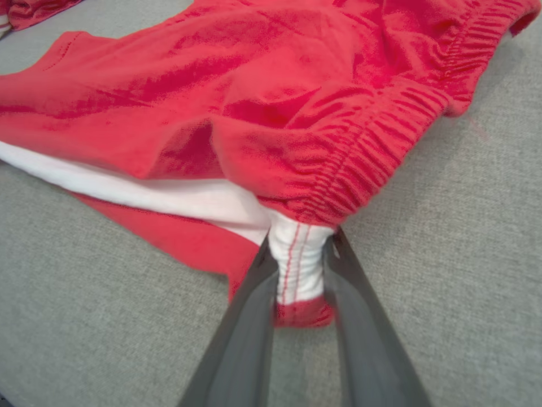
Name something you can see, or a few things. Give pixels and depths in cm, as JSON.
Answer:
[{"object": "red shorts", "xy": [271, 85], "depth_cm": 11.8}]

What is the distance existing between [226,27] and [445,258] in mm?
156

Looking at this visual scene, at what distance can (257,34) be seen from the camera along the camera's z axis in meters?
0.147

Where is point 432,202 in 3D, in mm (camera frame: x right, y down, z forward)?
(63, 0, 102)

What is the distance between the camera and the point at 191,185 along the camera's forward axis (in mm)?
126

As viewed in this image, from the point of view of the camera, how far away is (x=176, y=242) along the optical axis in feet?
0.406

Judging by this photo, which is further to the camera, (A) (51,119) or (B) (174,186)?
(A) (51,119)

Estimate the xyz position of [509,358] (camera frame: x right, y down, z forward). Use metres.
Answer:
(0.072, 0.047, 0.075)

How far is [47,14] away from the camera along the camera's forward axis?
342 millimetres

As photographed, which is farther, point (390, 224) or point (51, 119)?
point (51, 119)

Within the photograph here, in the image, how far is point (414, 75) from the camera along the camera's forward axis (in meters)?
0.115

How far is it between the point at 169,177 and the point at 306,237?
0.247ft

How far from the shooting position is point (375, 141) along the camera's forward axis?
8.1 centimetres

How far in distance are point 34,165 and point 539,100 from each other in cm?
26.6

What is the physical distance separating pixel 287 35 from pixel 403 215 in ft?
0.352

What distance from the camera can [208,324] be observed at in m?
0.107

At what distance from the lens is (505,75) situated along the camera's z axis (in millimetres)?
126
